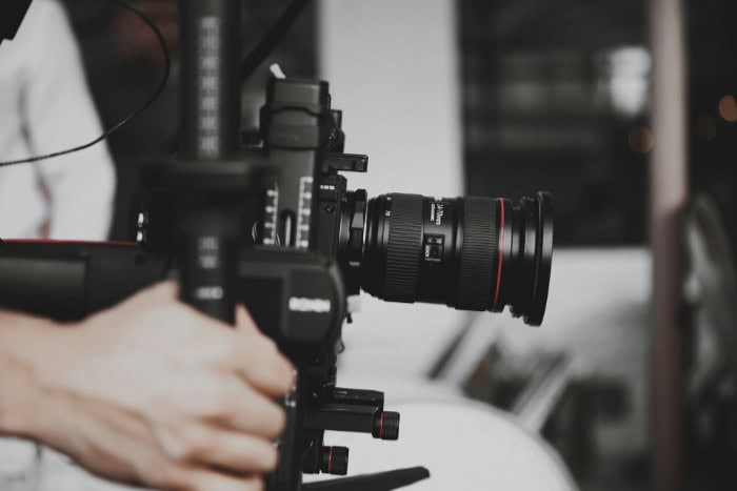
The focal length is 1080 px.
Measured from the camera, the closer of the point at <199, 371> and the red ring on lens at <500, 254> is the point at <199, 371>.
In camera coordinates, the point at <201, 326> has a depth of 0.513 m.
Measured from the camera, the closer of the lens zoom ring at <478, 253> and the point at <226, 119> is the point at <226, 119>.
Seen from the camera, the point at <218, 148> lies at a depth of 0.520 m.
